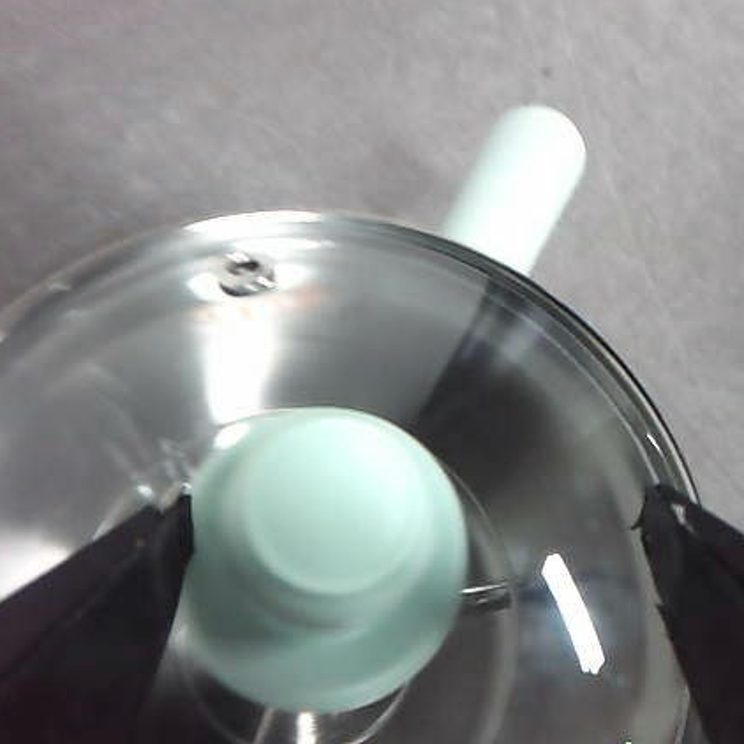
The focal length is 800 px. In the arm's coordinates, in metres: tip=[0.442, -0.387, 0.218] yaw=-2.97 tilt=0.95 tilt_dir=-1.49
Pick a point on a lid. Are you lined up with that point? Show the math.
Lid: at (94, 395)
Where the gripper would land, going straight down: (425, 514)
Offset right in the picture ≈ -0.063 m
Offset up in the picture ≈ 0.034 m
Picture right, in the arm's axes = (cos(yaw), sin(yaw)) = (cos(-2.97), sin(-2.97)) = (-0.985, -0.171)
Picture up, in the arm's axes = (-sin(yaw), cos(yaw)) = (0.171, -0.985)
Move = offset right × picture right + offset up × picture up = -0.063 × (-0.985, -0.171) + 0.034 × (0.171, -0.985) = (0.068, -0.023) m
Target = tip + move = (0.442, -0.387) + (0.068, -0.023) = (0.510, -0.410) m
Distance to move = √(0.068² + (-0.023)²) = 0.072 m
Lined up (within 0.02 m)? 0.072 ≥ 0.02, so no
